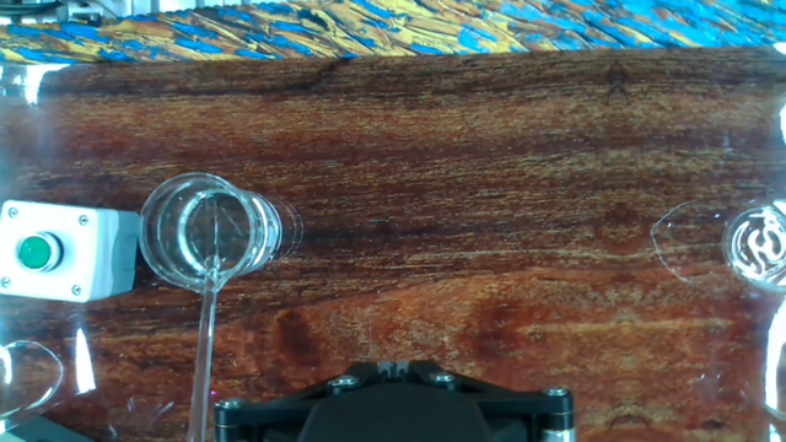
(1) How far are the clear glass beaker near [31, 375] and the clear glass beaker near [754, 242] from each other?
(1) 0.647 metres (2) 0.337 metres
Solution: (1) 0.647 metres
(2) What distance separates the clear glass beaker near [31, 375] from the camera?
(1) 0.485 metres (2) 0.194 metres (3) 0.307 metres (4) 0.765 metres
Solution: (1) 0.485 metres
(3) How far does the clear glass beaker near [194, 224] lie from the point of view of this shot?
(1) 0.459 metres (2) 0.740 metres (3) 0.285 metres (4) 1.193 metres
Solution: (1) 0.459 metres
